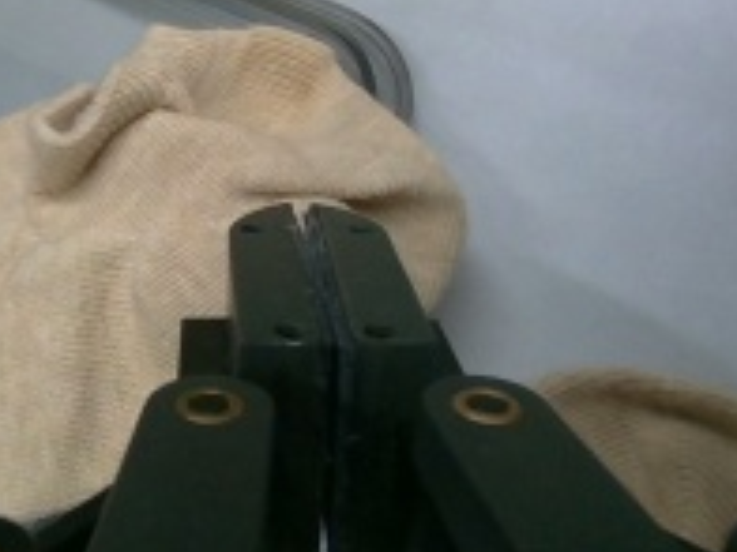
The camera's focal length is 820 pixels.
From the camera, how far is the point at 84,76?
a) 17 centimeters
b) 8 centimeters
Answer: a
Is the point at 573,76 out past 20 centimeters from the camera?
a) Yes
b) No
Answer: b
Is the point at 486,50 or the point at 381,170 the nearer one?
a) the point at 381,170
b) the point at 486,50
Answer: a
